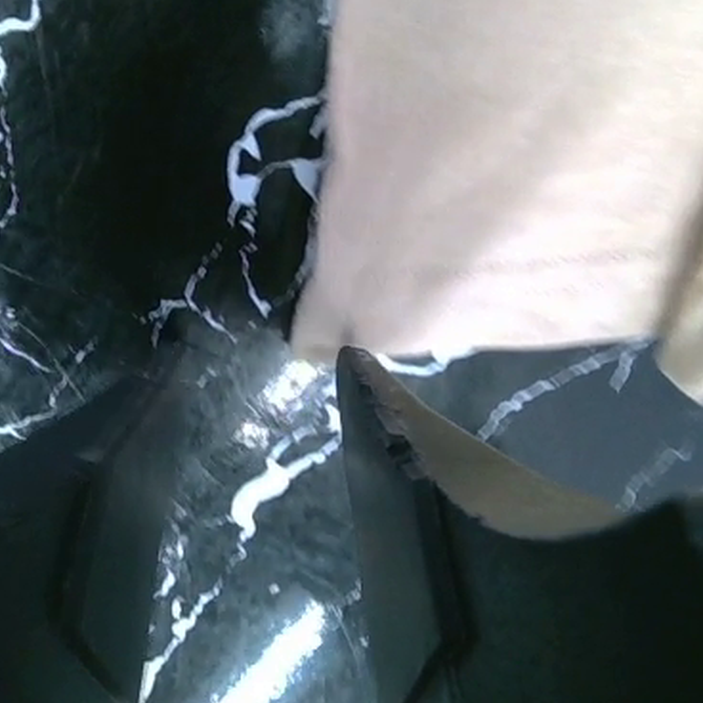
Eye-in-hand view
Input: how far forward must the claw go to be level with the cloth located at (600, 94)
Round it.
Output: 0.04 metres
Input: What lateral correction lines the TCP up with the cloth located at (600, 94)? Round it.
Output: right by 0.07 metres
